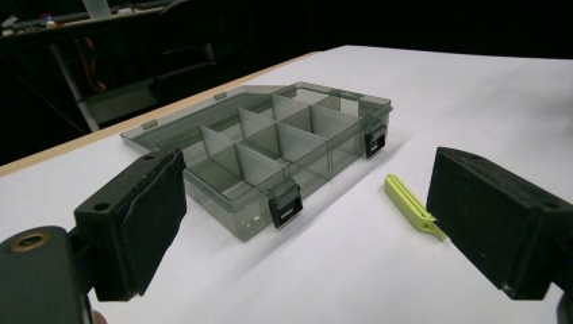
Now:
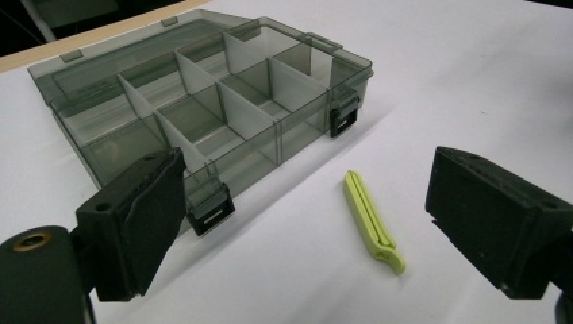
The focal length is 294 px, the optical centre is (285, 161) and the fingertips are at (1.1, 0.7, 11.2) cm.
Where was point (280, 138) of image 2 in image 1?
[331, 154]
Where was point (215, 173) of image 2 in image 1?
[289, 174]
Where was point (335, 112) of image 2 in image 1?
[369, 136]
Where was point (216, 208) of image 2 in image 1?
[290, 205]
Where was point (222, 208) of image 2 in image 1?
[293, 207]
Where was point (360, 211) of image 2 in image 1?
[403, 198]
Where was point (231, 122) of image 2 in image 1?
[286, 153]
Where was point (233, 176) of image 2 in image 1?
[299, 181]
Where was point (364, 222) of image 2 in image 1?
[407, 204]
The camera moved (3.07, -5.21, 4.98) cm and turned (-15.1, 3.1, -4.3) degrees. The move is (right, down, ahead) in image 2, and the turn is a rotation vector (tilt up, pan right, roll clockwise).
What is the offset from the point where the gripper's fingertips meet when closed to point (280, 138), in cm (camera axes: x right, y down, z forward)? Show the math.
Match in image 1: (331, 154)
Lens distortion: small
Without the rotation = (331, 154) rotated by (15.1, -3.1, 4.3) degrees = (320, 78)
Parallax in y = 78 − 138 = -60 px
Pixels from centre = 78 − 161 = -83 px
Depth = (focal length × move down − pixels from centre × move ahead) / parallax = (294 × (-5.21) − (-83) × 4.98) / (-60) = (-1531.74 − (-413.34)) / (-60) = -1118.4 / (-60) = 18.6 cm
Right of the camera = (x − centre x) × depth / focal length = (280 − 285) × 18.6 / 294 = -0.3 cm
Down from the camera = (y − centre y) × depth / focal length = (138 − 161) × 18.6 / 294 = -1.5 cm
From the fingertips = (right, down, depth) − fingertips = (-0.3, -1.5, 18.6) − (1.1, 0.7, 11.2) = (-1.4, -2.2, 7.4) cm
Between the fingers? no
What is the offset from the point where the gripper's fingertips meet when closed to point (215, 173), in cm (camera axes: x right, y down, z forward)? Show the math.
Match in image 1: (289, 174)
Lens distortion: small
Without the rotation = (289, 174) rotated by (15.1, -3.1, 4.3) degrees = (275, 95)
Parallax in y = 95 − 173 = -78 px
Pixels from centre = 95 − 161 = -66 px
Depth = (focal length × move down − pixels from centre × move ahead) / parallax = (294 × (-5.21) − (-66) × 4.98) / (-78) = (-1531.74 − (-328.68)) / (-78) = -1203.06 / (-78) = 15.4 cm
Right of the camera = (x − centre x) × depth / focal length = (215 − 285) × 15.4 / 294 = -3.7 cm
Down from the camera = (y − centre y) × depth / focal length = (173 − 161) × 15.4 / 294 = 0.6 cm
From the fingertips = (right, down, depth) − fingertips = (-3.7, 0.6, 15.4) − (1.1, 0.7, 11.2) = (-4.8, -0.1, 4.2) cm
Between the fingers? no
